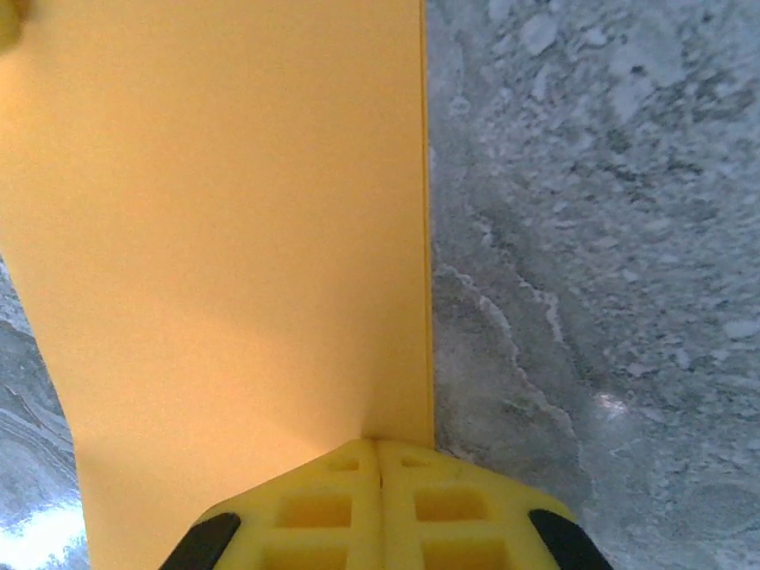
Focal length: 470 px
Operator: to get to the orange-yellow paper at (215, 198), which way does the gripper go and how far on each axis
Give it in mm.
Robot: 29 millimeters to the left, then 52 millimeters up, then 6 millimeters forward
